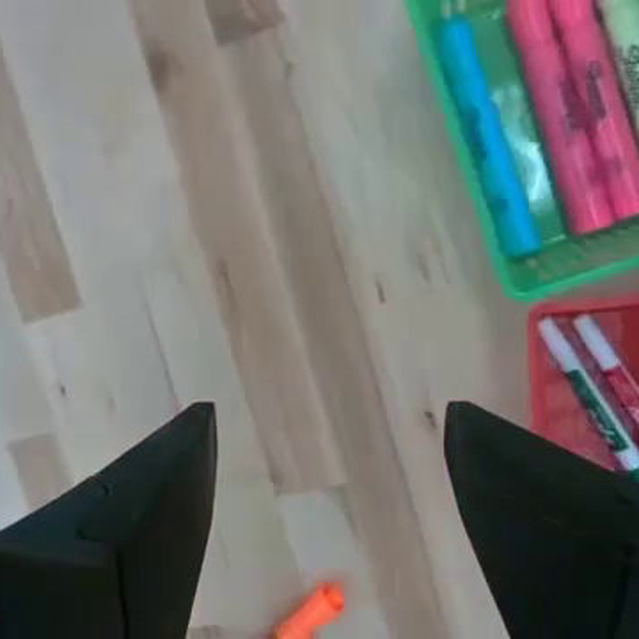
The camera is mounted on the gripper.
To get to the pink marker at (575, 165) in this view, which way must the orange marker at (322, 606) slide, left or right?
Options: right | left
right
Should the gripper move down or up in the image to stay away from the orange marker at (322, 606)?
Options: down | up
up
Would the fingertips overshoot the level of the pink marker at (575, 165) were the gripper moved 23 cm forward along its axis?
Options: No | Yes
Yes
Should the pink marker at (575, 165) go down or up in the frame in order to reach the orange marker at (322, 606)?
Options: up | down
down
